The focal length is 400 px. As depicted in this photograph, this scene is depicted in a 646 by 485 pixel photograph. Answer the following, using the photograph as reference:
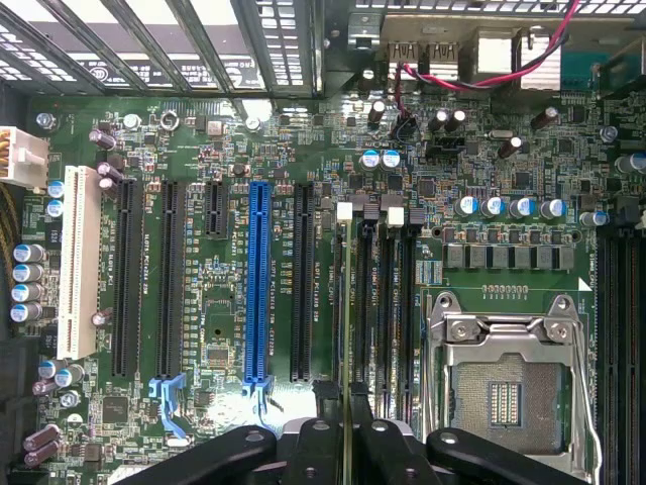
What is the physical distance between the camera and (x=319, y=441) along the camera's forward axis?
3.64 inches

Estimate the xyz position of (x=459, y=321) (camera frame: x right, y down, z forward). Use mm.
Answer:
(63, 34, 182)

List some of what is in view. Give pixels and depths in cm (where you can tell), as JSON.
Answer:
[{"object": "green motherboard", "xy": [227, 303], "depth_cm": 18.6}, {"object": "open CPU socket", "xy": [505, 394], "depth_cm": 18.2}, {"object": "ram", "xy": [347, 303]}]

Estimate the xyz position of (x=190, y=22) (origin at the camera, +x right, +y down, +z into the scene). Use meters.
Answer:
(-0.044, -0.075, 0.132)

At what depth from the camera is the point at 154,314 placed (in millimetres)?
185

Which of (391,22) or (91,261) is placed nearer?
(391,22)

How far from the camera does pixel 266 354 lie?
184 mm

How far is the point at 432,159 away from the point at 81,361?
0.19 m

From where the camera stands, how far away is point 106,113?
19.0 centimetres

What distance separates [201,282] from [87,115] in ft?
0.32

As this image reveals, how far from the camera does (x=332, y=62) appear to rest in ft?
0.59

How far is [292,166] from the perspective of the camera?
0.19 metres

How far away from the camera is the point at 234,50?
150 mm

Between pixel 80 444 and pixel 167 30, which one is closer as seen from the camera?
pixel 167 30

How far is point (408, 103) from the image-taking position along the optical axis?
189 millimetres

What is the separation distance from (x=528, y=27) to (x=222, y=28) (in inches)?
4.77

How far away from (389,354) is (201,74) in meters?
0.15
